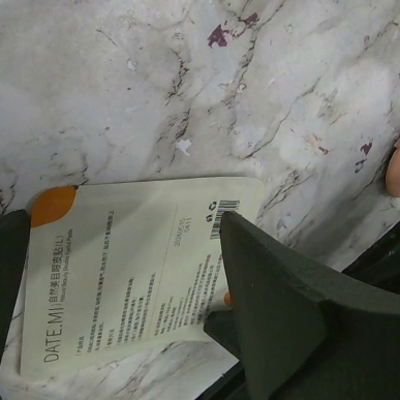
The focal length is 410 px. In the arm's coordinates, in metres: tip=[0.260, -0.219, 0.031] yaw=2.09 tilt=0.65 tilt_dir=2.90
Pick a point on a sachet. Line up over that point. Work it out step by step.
Sachet: pixel (137, 273)
Going straight down, the gripper lands at: (101, 198)
Gap right in the image ≈ 0.017 m
Gap up in the image ≈ -0.047 m
Image right, in the arm's axes = (cos(yaw), sin(yaw)) = (cos(2.09), sin(2.09)) = (-0.496, 0.868)
Image up, in the arm's axes = (-sin(yaw), cos(yaw)) = (-0.868, -0.496)
Move = gap right × image right + gap up × image up = 0.017 × (-0.496, 0.868) + (-0.047) × (-0.868, -0.496) = (0.032, 0.038) m
Target = tip + move = (0.260, -0.219) + (0.032, 0.038) = (0.292, -0.181) m
Distance to move = √(0.032² + 0.038²) = 0.050 m
Lined up already (within 0.02 m)? 0.050 ≥ 0.02, so no
